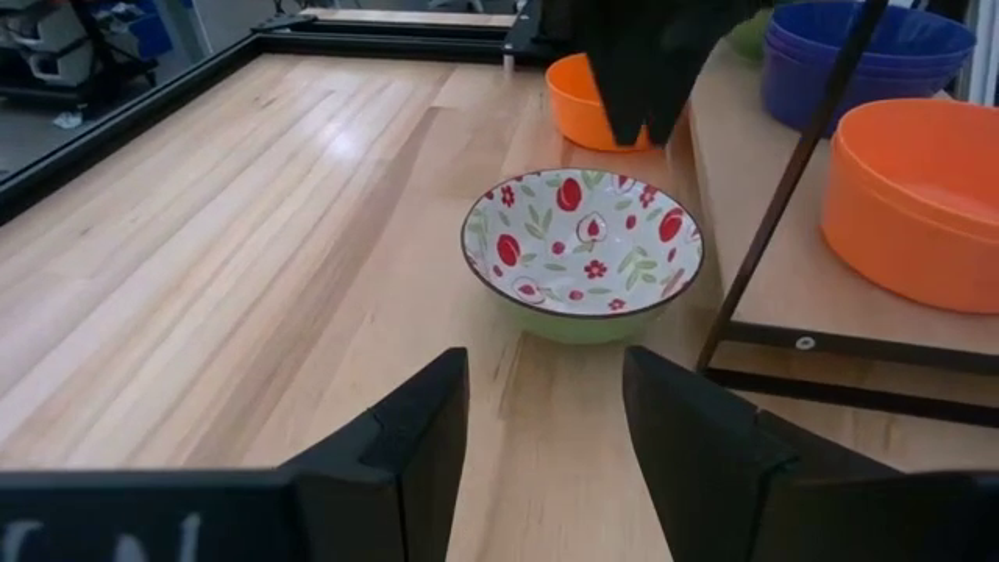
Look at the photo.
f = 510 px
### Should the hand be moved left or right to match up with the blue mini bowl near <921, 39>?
Right.

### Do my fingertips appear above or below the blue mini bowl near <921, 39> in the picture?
Below.

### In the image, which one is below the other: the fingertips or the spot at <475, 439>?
The spot at <475, 439>.

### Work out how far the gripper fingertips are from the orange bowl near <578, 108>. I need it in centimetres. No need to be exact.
Around 33 centimetres.

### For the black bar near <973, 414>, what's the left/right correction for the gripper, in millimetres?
Right by 213 millimetres.

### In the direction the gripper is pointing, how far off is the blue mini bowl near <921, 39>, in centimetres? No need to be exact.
Around 28 centimetres.

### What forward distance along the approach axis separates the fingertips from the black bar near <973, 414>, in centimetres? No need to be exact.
Around 11 centimetres.

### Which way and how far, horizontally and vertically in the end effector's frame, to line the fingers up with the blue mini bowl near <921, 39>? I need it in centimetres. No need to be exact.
Right by 27 centimetres and up by 10 centimetres.

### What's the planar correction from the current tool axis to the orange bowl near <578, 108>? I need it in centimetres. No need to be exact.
Right by 5 centimetres and up by 5 centimetres.

